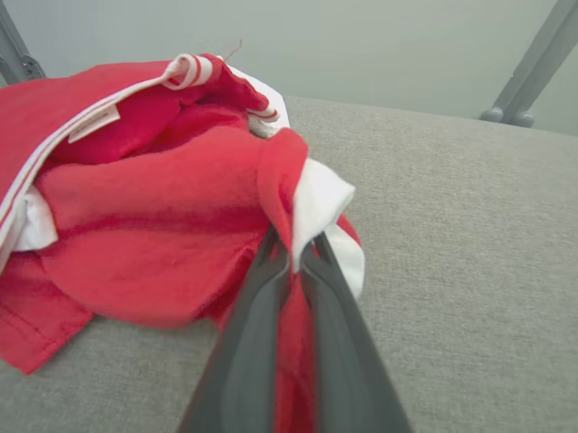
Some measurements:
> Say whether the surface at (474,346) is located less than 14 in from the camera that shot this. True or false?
True
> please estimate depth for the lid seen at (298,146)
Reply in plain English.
I don't see the lid anywhere in the frame.
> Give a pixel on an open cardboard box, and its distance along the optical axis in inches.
No open cardboard box in view, so I can't say.
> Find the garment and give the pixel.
(149,241)
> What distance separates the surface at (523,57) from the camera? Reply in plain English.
Looking through the camera, the surface at (523,57) is about 19.3 in away.
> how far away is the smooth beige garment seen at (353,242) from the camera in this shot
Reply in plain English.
I'd need a view that shows the smooth beige garment, and this one doesn't.
